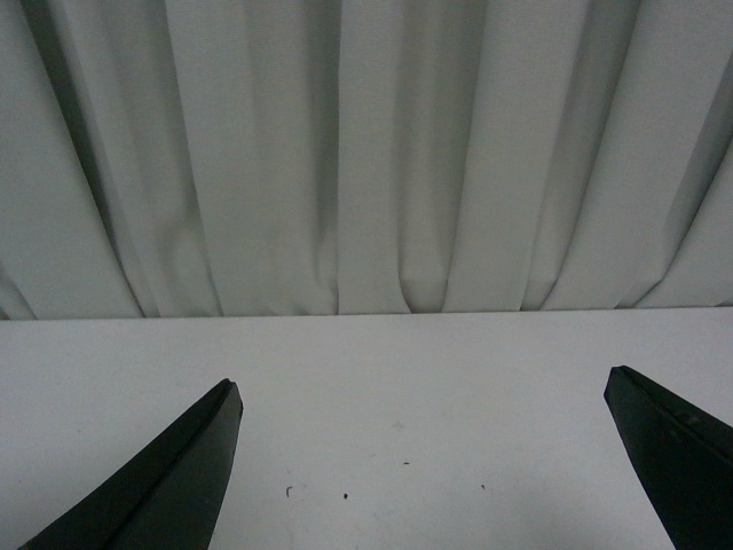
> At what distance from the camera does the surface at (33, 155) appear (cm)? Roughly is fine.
44 cm, roughly.
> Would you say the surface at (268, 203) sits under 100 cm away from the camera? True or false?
True.
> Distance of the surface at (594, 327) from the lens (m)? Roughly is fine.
Approximately 0.55 m.
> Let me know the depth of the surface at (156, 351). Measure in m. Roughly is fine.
Around 0.53 m.
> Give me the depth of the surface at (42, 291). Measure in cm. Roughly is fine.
Depth: 55 cm.
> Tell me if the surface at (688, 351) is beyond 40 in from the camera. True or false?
False.
